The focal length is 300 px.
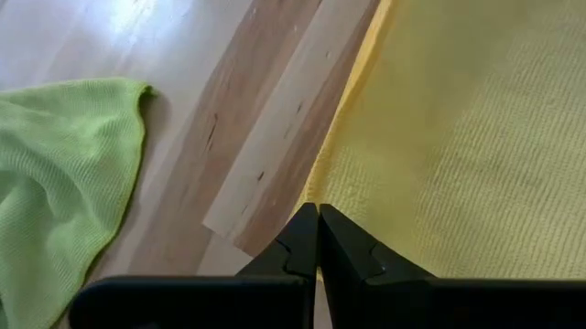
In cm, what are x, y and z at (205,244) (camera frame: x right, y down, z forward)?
(-5.2, 4.5, 17.1)

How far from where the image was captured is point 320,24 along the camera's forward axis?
17.7cm

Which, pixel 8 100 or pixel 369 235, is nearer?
pixel 369 235

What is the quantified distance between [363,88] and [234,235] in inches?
4.17

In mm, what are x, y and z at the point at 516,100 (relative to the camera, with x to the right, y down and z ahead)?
(100, -30, 132)

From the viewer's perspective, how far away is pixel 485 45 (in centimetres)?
13.9

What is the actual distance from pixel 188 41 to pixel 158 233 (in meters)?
0.13

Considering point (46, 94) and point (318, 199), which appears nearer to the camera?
point (318, 199)

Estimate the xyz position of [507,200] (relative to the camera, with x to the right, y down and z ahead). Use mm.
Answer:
(91, 14, 126)

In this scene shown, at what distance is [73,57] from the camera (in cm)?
22.0

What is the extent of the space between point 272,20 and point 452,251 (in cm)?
16.4

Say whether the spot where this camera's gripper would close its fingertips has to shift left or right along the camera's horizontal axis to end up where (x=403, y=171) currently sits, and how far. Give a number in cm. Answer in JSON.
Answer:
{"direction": "right", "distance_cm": 4.0}

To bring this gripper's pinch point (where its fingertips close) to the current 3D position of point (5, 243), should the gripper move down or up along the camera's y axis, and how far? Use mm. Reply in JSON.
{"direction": "down", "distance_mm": 31}

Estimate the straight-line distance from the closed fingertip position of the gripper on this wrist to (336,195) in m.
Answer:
0.03

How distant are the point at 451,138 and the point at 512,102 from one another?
30 mm

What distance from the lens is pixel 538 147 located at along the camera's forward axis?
126mm

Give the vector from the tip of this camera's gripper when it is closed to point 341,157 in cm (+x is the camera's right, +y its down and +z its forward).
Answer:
(1.2, -2.4, 3.4)

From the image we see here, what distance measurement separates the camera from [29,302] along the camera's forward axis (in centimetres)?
18.9

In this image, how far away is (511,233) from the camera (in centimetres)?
12.3

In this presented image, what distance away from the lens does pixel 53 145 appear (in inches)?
7.72

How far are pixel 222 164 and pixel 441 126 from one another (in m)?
0.12

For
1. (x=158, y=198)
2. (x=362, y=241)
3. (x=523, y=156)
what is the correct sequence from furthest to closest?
1. (x=158, y=198)
2. (x=523, y=156)
3. (x=362, y=241)

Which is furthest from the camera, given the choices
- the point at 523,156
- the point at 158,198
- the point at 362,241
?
the point at 158,198

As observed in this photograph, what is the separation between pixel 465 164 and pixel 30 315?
269mm

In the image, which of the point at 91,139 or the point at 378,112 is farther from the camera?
the point at 91,139

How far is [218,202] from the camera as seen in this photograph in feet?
0.57

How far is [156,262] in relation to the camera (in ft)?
0.58
